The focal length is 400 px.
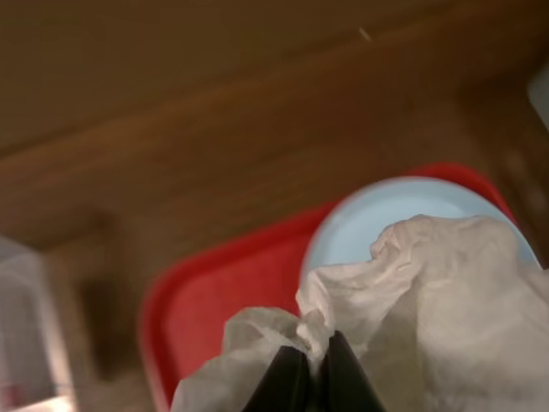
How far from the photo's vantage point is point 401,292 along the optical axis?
112mm

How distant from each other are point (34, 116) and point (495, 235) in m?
0.394

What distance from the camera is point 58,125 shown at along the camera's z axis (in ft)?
1.230

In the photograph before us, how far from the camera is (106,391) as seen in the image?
306 mm

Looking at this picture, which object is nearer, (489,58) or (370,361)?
(370,361)

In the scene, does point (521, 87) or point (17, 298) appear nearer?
point (17, 298)

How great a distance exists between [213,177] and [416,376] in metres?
0.266

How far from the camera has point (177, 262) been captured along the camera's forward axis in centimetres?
32.9

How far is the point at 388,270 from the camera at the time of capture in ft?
0.368

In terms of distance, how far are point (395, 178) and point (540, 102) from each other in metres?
0.157

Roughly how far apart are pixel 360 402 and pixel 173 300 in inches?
10.96

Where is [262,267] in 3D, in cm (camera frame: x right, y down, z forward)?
(-0.8, 4.9, 32.2)

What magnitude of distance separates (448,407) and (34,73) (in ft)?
1.401

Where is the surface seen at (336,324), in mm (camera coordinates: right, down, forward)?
(18, 33, 111)

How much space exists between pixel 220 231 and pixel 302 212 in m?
0.069

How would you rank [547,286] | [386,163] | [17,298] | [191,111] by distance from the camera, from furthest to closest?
[191,111], [386,163], [17,298], [547,286]

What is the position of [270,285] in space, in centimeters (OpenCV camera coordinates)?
(-0.3, 6.2, 31.7)

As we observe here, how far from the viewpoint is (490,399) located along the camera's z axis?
0.109 m

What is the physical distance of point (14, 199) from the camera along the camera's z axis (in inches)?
14.10

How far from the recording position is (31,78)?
0.389m

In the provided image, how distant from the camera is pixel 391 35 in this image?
1.253ft

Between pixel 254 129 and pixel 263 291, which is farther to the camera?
pixel 254 129

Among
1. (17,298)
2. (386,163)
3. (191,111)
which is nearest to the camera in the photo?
(17,298)
